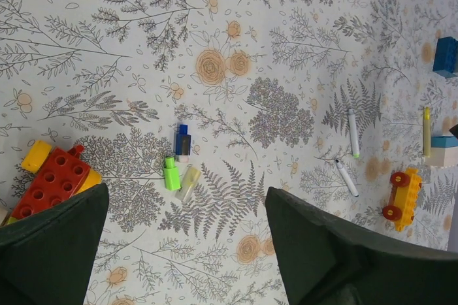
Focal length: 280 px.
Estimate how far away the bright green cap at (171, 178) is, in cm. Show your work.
Physical span ~ 3.5 cm
Edge pixels: (169, 157), (173, 190)
Span in the image = sqrt((173 - 169)**2 + (190 - 157)**2) = 33 px
Distance = focal length * physical span / span in the image = 280 * 3.5 / 33 = 29.7 cm
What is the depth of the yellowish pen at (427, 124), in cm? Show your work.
Physical span ~ 10.1 cm
Edge pixels: (427, 107), (427, 157)
Span in the image = 157 - 107 = 50 px
Distance = focal length * physical span / span in the image = 280 * 10.1 / 50 = 56.6 cm
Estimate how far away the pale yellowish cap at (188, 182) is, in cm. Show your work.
Physical span ~ 3.9 cm
Edge pixels: (180, 199), (196, 168)
Span in the image = sqrt((196 - 180)**2 + (199 - 168)**2) = 35 px
Distance = focal length * physical span / span in the image = 280 * 3.9 / 35 = 31.2 cm
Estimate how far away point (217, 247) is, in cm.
35.0
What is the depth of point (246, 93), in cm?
34.6
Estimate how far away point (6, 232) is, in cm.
8.3
